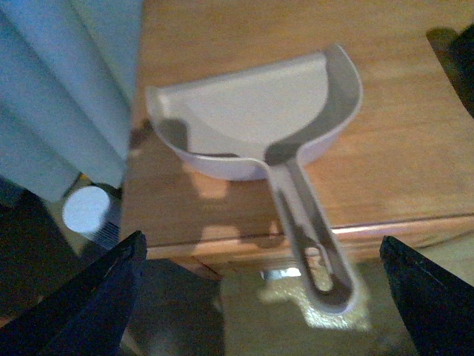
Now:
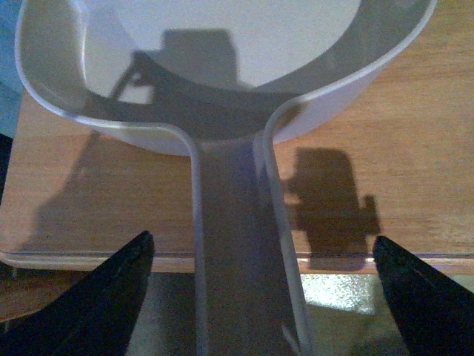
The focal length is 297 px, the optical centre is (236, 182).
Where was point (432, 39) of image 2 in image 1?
[367, 112]
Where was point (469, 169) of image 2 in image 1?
[396, 175]
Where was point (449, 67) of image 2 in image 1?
[378, 126]
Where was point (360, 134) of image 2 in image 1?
[337, 163]
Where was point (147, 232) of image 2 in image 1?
on the gripper
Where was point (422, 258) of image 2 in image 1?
[379, 222]
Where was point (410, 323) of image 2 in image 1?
on the gripper
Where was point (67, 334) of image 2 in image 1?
on the gripper
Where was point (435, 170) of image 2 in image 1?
[379, 177]
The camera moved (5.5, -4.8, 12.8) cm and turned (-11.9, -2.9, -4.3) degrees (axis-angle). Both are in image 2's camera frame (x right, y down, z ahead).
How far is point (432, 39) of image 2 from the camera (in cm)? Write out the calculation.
Same point in image 1: (367, 112)
Lens distortion: small
Without the rotation = (367, 112) rotated by (11.9, 2.9, 4.3) degrees = (404, 52)
Parallax in x = 404 - 432 = -28 px
Pixels from centre = 404 - 236 = 168 px
Depth = (focal length × move right - pixels from centre × move ahead) / parallax = (297 × 5.5 - 168 × 12.8) / (-28) = (1633.5 - 2150.4) / (-28) = -516.9 / (-28) = 18.5 cm
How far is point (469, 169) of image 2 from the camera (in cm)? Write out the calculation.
Same point in image 1: (396, 175)
Lens distortion: small
Without the rotation = (396, 175) rotated by (11.9, 2.9, 4.3) degrees = (422, 124)
Parallax in x = 422 - 469 = -47 px
Pixels from centre = 422 - 236 = 186 px
Depth = (focal length × move right - pixels from centre × move ahead) / parallax = (297 × 5.5 - 186 × 12.8) / (-47) = (1633.5 - 2380.8) / (-47) = -747.3 / (-47) = 15.9 cm
